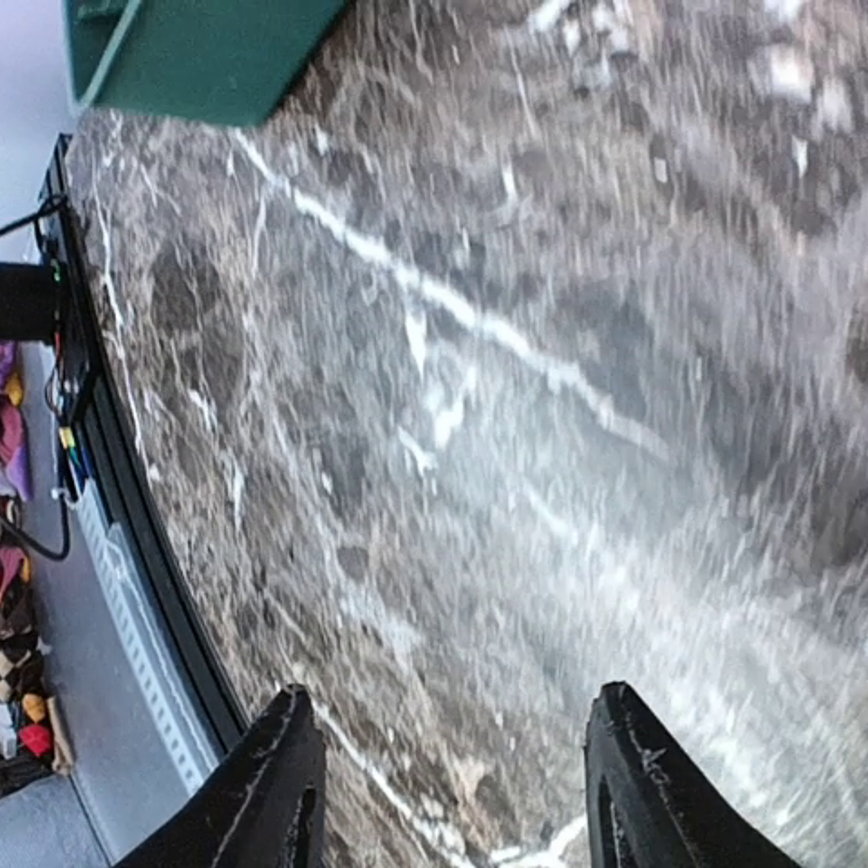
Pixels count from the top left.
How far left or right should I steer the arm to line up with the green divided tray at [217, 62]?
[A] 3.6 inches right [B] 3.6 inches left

[B]

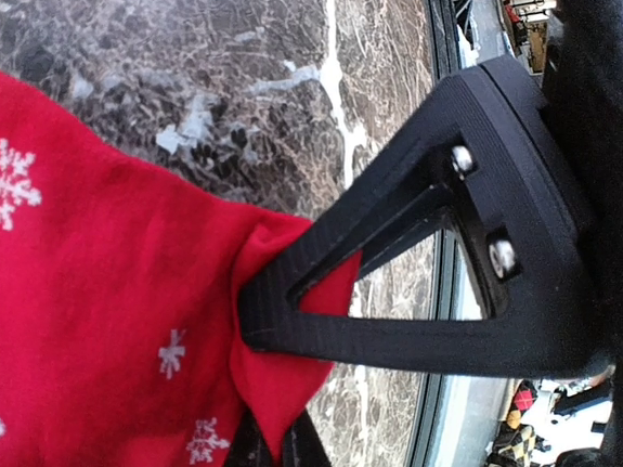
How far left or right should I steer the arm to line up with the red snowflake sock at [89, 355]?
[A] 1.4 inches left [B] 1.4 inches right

[A]

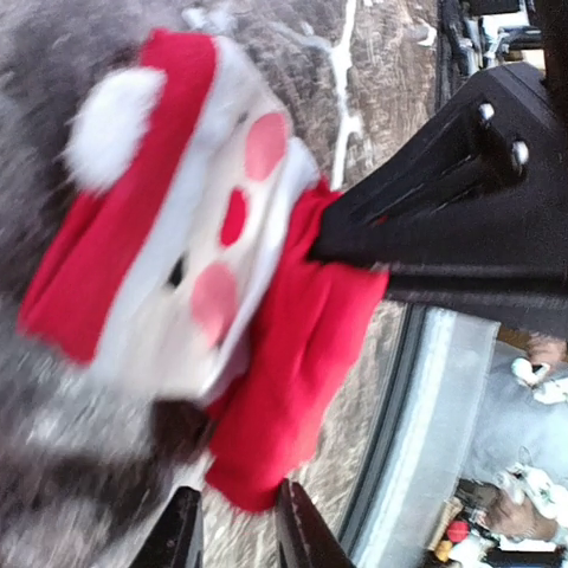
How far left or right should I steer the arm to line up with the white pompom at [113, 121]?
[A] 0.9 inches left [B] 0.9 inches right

[A]

